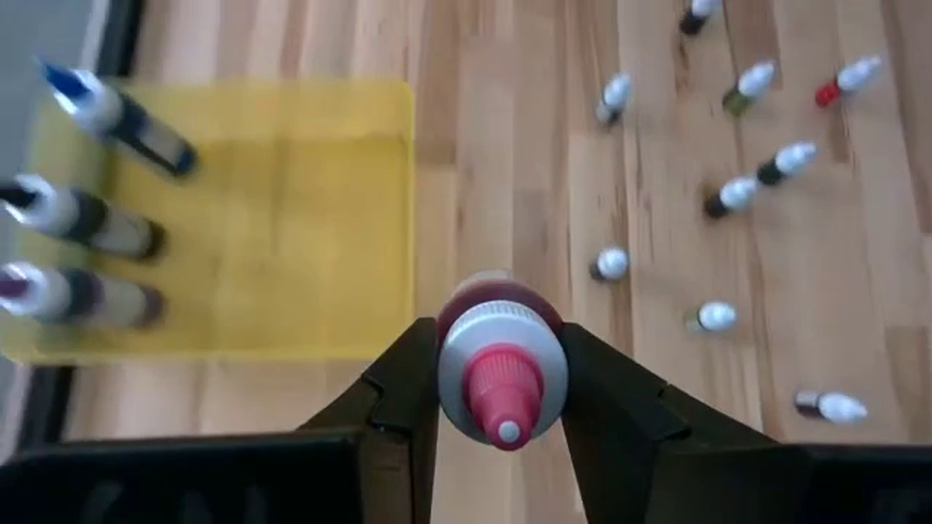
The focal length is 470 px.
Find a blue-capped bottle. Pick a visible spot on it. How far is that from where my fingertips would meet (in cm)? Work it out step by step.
Where the fingertips would meet: pixel (513, 348), depth ≈ 11.0 cm
Blue-capped bottle: pixel (105, 111), depth ≈ 28.0 cm
Forward = object depth - fingertip depth = 28.0 - 11.0 = 17.0 cm
Right of the fingertips ≈ -22.9 cm
Down from the fingertips ≈ -11.2 cm
Distance = √(forward² + right² + down²) = √(17.0² + (-22.9)² + (-11.2)²) = 30.6 cm
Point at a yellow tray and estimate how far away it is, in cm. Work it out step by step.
Pixel: (283, 277)
Edges: (204, 86), (208, 355)
Apparent span = √((208 - 204)² + (355 - 86)²) = 269 px
True span ≈ 19.1 cm
Distance from the camera = focal length × true span / apparent span = 470 × 19.1 / 269 = 33.4 cm
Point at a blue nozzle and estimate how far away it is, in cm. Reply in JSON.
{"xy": [63, 79], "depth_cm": 26.4}
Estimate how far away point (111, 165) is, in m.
0.367
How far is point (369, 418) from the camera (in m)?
0.064
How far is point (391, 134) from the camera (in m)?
0.376
